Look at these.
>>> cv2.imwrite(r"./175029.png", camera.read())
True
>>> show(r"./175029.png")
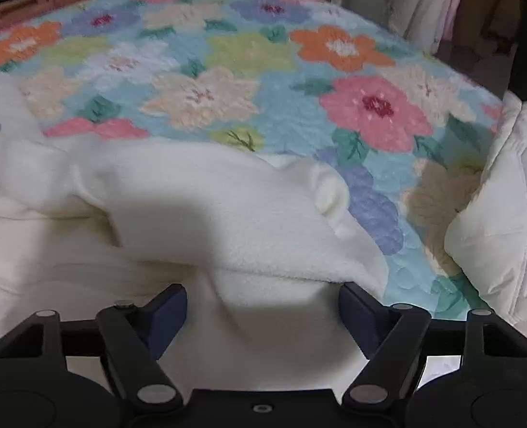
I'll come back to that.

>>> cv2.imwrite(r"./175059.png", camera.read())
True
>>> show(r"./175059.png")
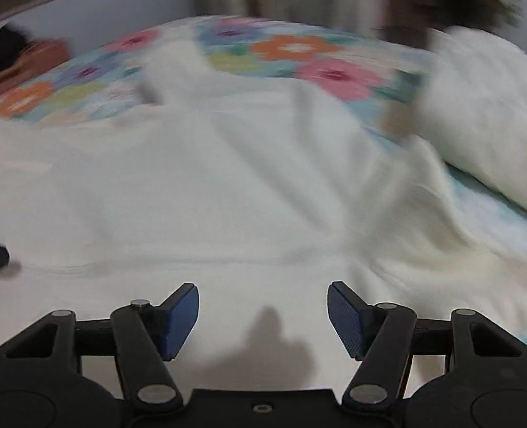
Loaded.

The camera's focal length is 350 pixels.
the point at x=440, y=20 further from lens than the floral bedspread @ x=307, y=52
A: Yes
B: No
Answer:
A
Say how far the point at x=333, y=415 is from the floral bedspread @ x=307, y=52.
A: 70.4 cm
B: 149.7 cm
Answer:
A
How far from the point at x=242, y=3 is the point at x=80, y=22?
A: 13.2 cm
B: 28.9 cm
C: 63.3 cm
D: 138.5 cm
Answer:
C
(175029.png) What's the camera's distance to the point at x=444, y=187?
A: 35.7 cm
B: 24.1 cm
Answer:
A
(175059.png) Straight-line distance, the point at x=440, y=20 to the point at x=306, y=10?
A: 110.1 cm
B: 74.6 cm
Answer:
B
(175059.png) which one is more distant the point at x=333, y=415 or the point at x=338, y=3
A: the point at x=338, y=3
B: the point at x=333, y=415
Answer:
A
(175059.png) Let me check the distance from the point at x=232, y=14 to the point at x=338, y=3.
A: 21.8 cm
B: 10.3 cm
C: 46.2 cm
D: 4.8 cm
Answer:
C
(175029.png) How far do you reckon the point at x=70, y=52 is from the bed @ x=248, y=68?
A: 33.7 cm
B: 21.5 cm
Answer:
A
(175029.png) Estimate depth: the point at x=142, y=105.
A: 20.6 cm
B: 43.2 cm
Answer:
B
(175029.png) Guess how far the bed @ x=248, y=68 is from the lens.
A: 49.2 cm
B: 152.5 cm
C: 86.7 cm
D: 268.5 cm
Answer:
A
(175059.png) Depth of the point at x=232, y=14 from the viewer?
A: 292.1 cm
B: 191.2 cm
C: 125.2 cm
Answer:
C
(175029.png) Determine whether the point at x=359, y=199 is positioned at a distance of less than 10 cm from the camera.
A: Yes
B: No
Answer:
B
